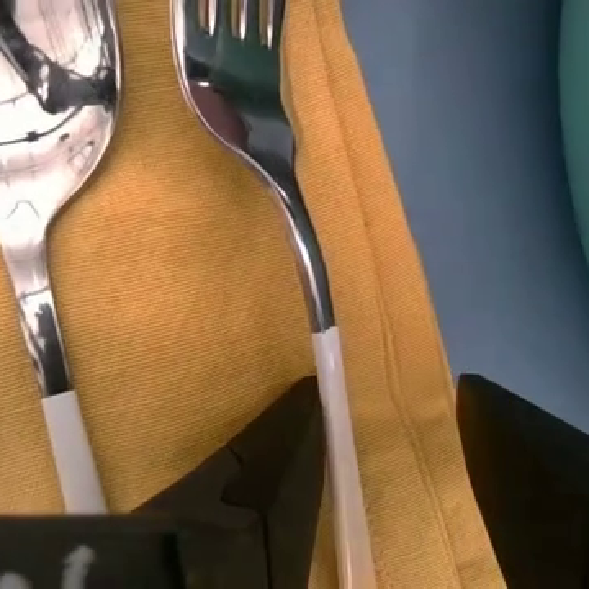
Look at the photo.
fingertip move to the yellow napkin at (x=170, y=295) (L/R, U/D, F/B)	Left: 1.6 inches; up: 0.9 inches; back: 0.1 inches
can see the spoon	Yes
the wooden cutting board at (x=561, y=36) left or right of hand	Not in this picture
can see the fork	Yes
